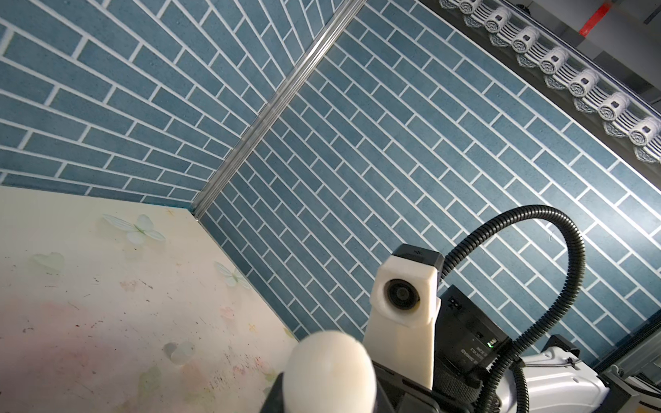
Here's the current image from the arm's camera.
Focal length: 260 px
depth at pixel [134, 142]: 0.533 m
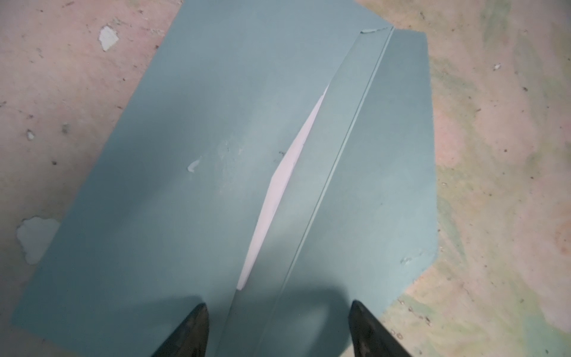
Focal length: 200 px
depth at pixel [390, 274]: 0.108 m
